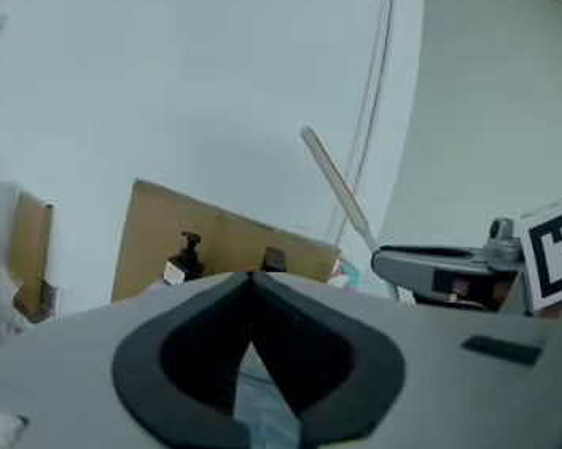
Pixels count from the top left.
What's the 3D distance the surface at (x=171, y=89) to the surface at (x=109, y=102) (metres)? They're about 0.232 metres apart.
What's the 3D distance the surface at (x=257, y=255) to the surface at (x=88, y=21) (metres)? They're about 1.033 metres apart.
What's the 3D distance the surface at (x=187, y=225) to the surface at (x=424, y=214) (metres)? They're about 0.760 metres apart.
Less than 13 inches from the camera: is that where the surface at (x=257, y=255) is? Nope
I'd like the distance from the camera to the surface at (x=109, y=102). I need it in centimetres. I'd say 57.1 centimetres.
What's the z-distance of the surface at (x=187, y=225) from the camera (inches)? About 24.9 inches.
